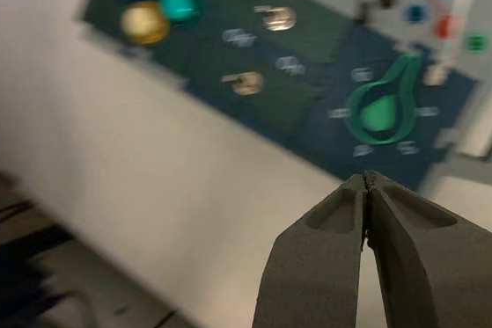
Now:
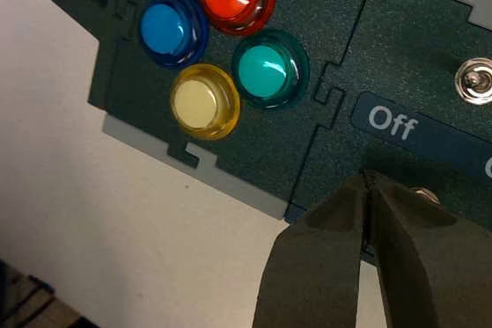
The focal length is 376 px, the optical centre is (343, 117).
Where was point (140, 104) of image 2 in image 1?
[108, 21]
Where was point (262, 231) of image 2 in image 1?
[179, 136]
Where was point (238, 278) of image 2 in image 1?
[159, 170]
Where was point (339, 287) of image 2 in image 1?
on the gripper
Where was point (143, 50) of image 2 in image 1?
out of view
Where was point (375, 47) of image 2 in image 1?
out of view
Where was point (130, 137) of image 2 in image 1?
[99, 41]
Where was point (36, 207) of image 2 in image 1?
[14, 116]
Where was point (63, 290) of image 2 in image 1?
[25, 183]
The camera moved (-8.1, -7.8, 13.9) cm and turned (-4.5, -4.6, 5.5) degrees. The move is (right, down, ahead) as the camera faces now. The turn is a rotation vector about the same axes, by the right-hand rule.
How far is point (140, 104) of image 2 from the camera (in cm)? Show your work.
In image 1: (108, 21)
Lens distortion: small
Corrected for the turn = (108, 21) rotated by (4.5, 4.6, -5.5) degrees = (135, 15)
Disparity in y = 15 - 104 = -89 px
Pixels from centre = 15 - 117 = -102 px
Depth = (focal length × move down - pixels from centre × move ahead) / disparity = (376 × (-7.8) - (-102) × 13.9) / (-89) = (-2932.8 - (-1417.8)) / (-89) = -1515 / (-89) = 17.0 cm
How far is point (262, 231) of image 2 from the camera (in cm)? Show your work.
In image 1: (179, 136)
Lens distortion: small
Corrected for the turn = (179, 136) rotated by (4.5, 4.6, -5.5) degrees = (215, 120)
Disparity in y = 120 - 231 = -111 px
Pixels from centre = 120 - 117 = 3 px
Depth = (focal length × move down - pixels from centre × move ahead) / disparity = (376 × (-7.8) - 3 × 13.9) / (-111) = (-2932.8 - 41.7) / (-111) = -2974.5 / (-111) = 26.8 cm
